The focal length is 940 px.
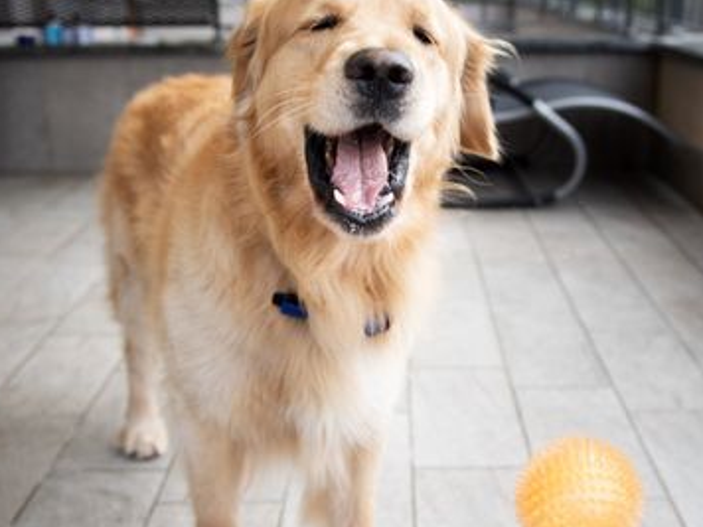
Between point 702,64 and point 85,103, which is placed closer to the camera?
point 702,64

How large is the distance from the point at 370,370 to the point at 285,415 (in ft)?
0.61

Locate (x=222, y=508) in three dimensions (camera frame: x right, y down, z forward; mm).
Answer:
(-263, 502, 1945)

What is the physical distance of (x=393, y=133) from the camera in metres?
1.62

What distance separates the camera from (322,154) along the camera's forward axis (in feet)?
5.62

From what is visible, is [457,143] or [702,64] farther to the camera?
[702,64]

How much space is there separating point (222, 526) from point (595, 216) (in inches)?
134

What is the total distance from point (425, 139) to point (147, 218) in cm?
87

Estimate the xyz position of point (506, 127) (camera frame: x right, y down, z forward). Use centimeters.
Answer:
(95, -83, 573)

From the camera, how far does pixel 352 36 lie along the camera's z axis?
5.49ft

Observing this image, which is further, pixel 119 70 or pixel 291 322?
pixel 119 70

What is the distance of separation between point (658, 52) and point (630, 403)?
3.54 meters

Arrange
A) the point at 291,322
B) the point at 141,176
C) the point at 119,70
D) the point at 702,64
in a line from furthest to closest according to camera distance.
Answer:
the point at 119,70, the point at 702,64, the point at 141,176, the point at 291,322

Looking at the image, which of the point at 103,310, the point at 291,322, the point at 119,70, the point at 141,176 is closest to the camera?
the point at 291,322

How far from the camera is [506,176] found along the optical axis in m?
5.64

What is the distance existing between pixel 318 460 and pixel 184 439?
0.92 ft

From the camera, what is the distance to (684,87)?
17.3ft

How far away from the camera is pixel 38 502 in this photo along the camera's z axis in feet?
7.88

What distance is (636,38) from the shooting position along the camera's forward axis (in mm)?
5990

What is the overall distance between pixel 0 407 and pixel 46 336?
555 millimetres

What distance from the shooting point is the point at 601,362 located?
3.13 meters

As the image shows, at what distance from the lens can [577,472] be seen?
1.95m

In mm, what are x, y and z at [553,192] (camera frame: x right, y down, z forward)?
(1112, -390, 5115)
